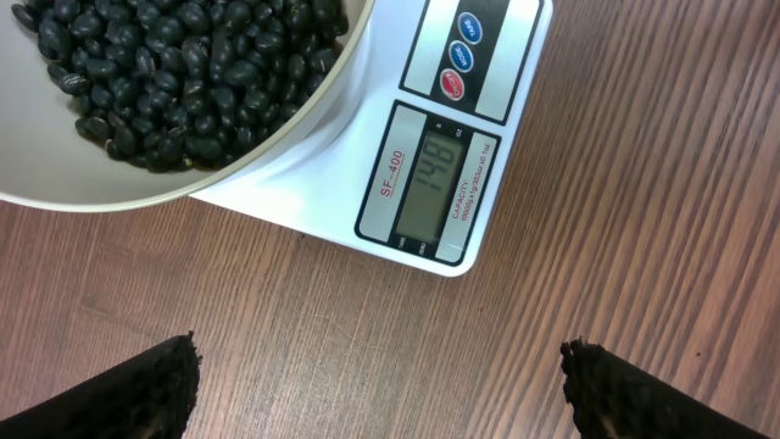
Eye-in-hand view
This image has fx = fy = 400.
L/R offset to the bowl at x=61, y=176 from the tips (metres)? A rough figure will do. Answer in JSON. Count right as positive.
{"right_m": -0.11}

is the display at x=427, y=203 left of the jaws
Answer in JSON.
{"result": false}

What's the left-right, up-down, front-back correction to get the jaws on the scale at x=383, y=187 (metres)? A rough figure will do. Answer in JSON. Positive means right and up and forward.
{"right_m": 0.00, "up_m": 0.00, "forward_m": 0.11}

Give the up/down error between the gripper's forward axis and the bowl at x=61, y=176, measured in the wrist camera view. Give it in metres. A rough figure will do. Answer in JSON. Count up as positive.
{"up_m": 0.03}

